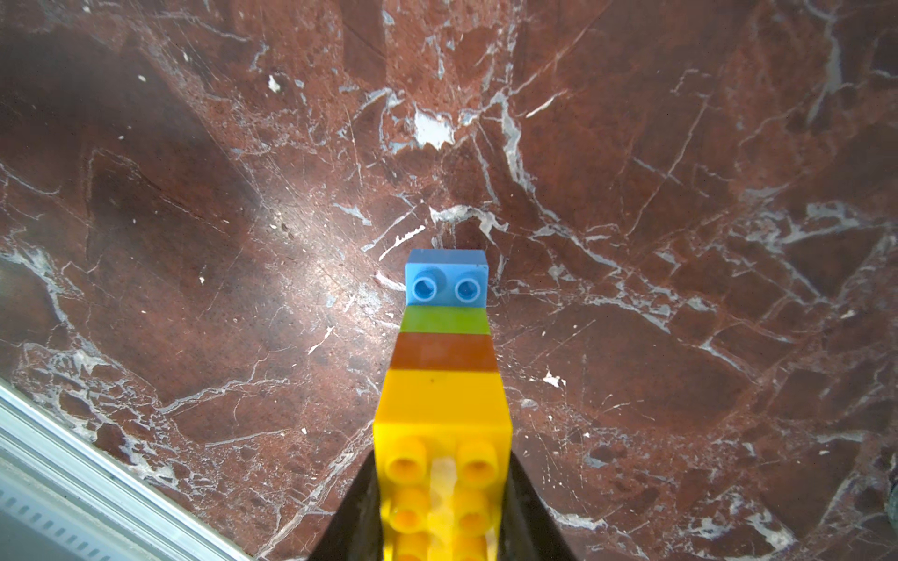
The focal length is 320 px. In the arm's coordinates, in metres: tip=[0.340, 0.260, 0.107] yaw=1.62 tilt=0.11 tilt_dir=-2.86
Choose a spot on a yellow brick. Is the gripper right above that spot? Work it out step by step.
Yellow brick: at (441, 419)
Spot straight below the gripper: (440, 463)
Gap right in the image ≈ 0.000 m
Gap up in the image ≈ 0.026 m
Image right, in the arm's axes = (cos(yaw), sin(yaw)) = (cos(1.62), sin(1.62)) = (-0.049, 0.999)
Image up, in the arm's axes = (-sin(yaw), cos(yaw)) = (-0.999, -0.049)
Move = gap right × image right + gap up × image up = 0.000 × (-0.049, 0.999) + 0.026 × (-0.999, -0.049) = (-0.026, -0.001) m
Target = tip + move = (0.340, 0.260) + (-0.026, -0.001) = (0.314, 0.259) m
Length of the move = √((-0.026)² + (-0.001)²) = 0.026 m
Lined up (within 0.02 m)? 0.026 ≥ 0.02, so no
